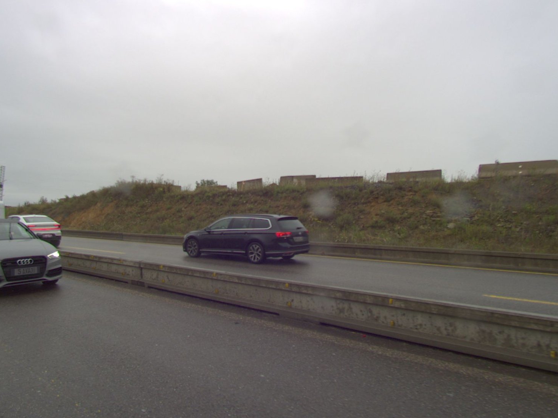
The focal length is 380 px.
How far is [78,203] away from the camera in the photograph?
4375cm

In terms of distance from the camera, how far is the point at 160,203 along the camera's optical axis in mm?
30862

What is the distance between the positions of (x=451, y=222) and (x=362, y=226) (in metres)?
3.98

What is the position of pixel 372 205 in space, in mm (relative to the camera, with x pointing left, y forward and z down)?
(-4918, 20654, -164)

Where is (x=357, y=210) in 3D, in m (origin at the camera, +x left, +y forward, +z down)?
(-4.19, 20.92, 0.09)

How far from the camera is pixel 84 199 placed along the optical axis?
44.8 m

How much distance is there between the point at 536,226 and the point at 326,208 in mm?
9570

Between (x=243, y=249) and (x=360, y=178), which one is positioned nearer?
(x=243, y=249)

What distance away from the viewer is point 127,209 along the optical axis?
32377 millimetres

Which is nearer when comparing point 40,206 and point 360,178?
point 360,178

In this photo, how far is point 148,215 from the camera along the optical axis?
29983 millimetres

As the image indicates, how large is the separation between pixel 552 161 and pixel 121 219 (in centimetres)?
2941

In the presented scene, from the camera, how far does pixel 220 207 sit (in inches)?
1061

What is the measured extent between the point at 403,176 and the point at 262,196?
929cm

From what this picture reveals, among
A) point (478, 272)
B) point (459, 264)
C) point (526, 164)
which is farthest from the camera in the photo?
point (526, 164)

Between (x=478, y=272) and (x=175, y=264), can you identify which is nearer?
(x=478, y=272)

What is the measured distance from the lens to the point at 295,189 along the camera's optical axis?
80.5ft

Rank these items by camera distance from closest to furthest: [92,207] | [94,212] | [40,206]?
[94,212] < [92,207] < [40,206]

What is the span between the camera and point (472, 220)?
1816 cm

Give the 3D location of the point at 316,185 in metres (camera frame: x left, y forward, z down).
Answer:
(-2.34, 24.19, -1.44)

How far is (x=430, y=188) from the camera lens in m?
20.8

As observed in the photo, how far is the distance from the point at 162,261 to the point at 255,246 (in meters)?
3.16

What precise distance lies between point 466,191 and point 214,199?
16.5m
